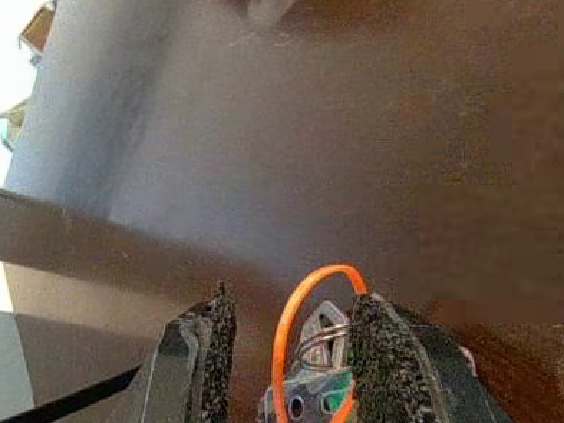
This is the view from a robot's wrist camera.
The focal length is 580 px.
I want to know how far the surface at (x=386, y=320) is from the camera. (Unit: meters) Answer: 0.10
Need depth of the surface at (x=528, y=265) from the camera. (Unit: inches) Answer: 4
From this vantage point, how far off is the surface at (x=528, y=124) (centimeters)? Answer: 11
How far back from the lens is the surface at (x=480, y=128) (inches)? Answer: 5
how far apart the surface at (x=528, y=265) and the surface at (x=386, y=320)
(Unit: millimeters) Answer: 30
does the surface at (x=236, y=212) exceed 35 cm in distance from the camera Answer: No
